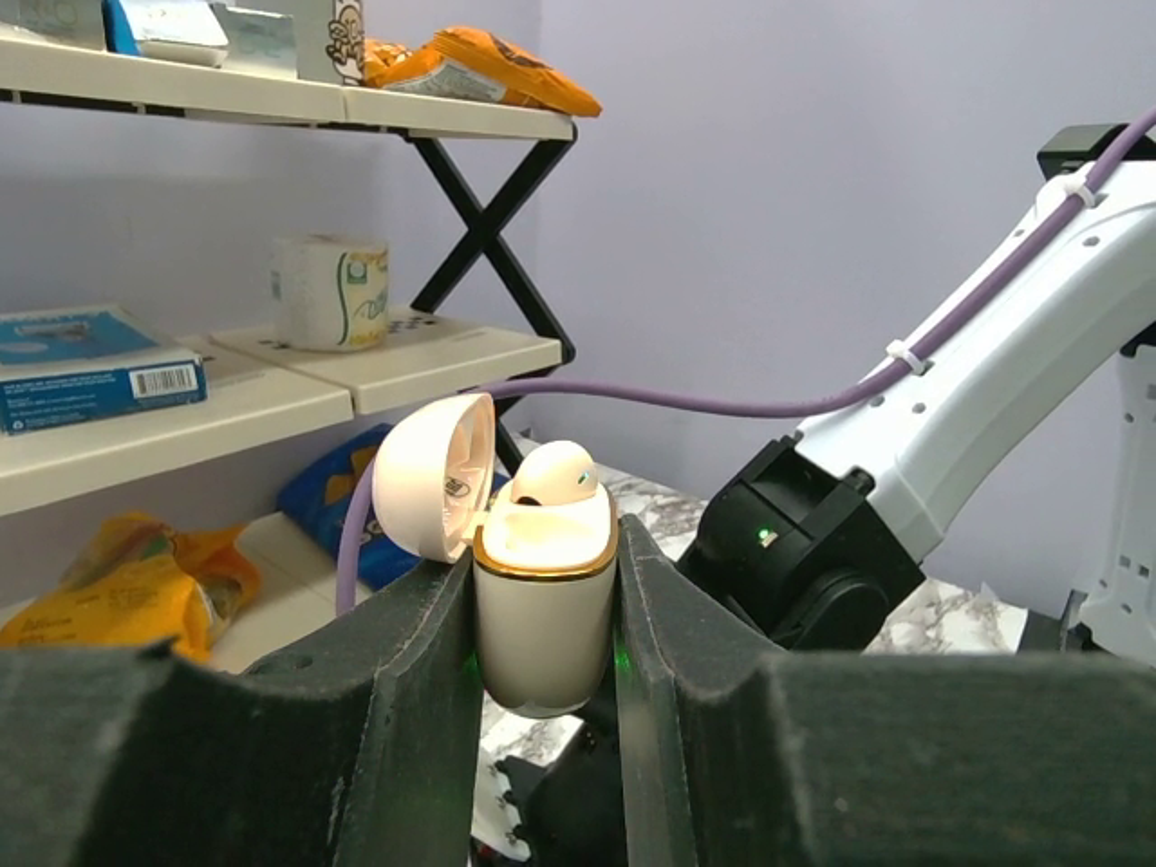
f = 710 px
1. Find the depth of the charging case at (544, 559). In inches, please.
4.1
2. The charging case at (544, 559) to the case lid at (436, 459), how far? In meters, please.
0.022
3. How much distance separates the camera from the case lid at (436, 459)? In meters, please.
0.106
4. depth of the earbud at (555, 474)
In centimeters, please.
12.8
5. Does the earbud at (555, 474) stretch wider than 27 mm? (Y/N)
N
